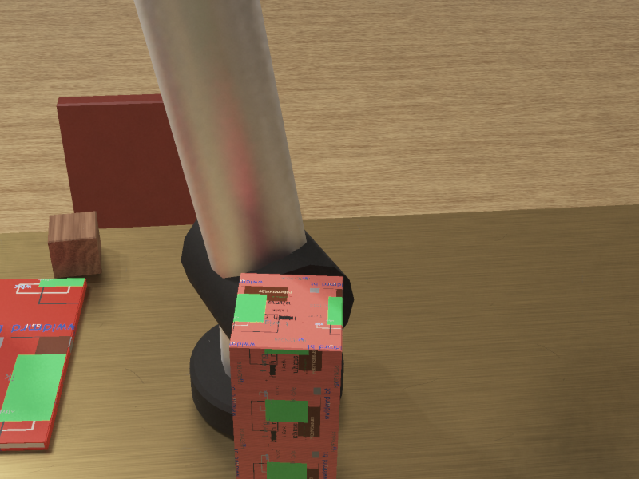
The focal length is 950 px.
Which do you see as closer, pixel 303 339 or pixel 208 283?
pixel 303 339

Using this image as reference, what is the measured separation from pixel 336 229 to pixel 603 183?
1.893 meters

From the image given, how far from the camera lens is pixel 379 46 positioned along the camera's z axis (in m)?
3.432

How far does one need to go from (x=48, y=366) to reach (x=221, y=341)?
0.545 feet

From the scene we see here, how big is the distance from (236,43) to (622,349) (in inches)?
19.59

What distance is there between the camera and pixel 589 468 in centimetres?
76.3

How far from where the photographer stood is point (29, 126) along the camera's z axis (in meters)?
2.926

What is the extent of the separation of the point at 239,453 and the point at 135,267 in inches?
14.57

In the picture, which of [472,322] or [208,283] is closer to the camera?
[208,283]

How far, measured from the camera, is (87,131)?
7.010ft

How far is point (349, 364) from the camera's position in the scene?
85.4 centimetres

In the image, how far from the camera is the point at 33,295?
0.907 m

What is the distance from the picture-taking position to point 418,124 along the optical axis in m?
2.979

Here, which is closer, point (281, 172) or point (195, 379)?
point (281, 172)

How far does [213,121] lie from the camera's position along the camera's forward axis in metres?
0.610

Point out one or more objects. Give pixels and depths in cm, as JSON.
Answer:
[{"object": "box", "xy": [287, 375], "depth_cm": 59.1}]

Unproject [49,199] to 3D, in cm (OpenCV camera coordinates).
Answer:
(-74.4, -11.1, 261.0)

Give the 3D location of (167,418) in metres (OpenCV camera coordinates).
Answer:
(-0.128, 0.151, 0.797)
